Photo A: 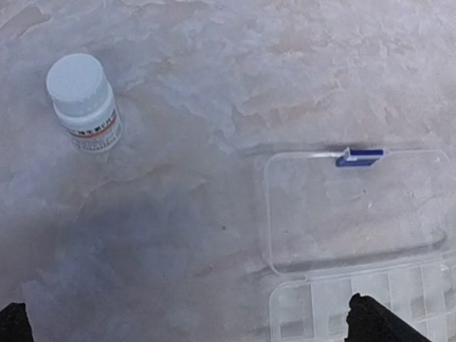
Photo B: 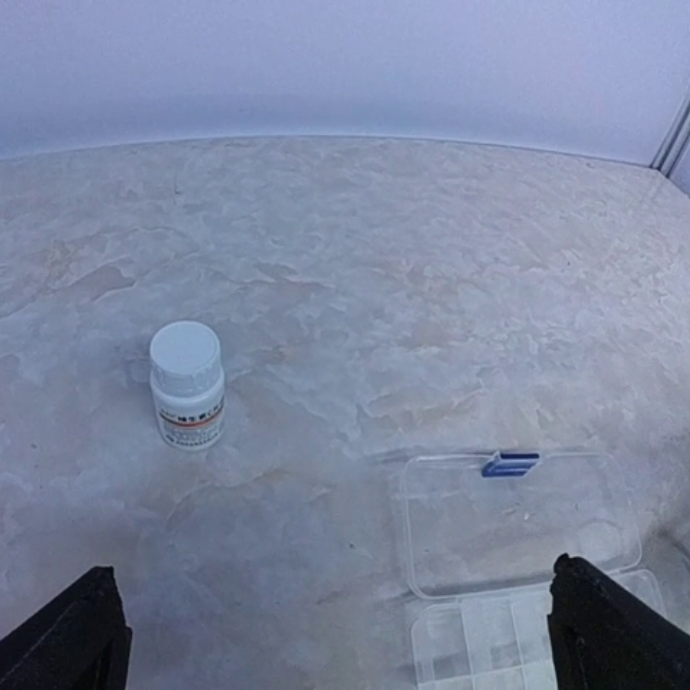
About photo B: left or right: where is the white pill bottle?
Left.
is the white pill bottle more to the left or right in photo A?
Left.
